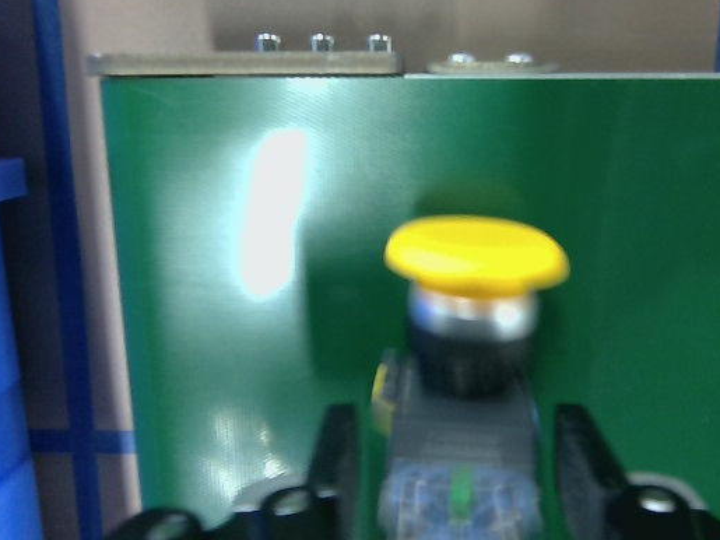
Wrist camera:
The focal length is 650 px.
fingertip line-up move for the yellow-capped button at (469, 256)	Right by 0.1 cm and up by 4.6 cm
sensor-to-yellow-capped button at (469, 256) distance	15.6 cm
